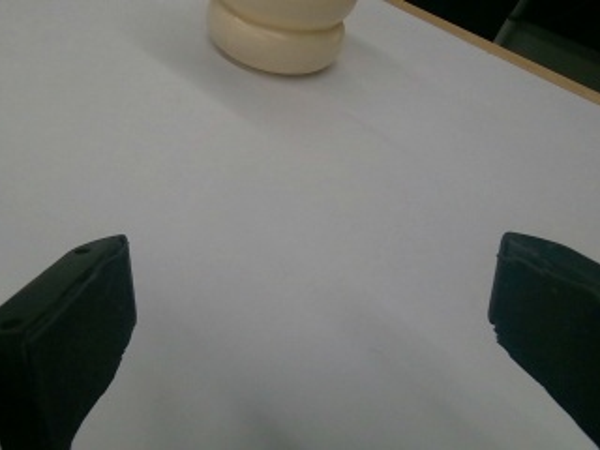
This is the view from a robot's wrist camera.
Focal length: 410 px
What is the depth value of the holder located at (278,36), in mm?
266mm.

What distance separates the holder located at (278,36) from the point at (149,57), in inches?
3.4in.

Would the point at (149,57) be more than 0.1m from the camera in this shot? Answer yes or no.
Yes.

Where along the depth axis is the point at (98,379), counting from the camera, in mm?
76mm.

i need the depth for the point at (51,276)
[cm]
7.3cm.

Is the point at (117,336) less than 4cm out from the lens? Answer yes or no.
No.

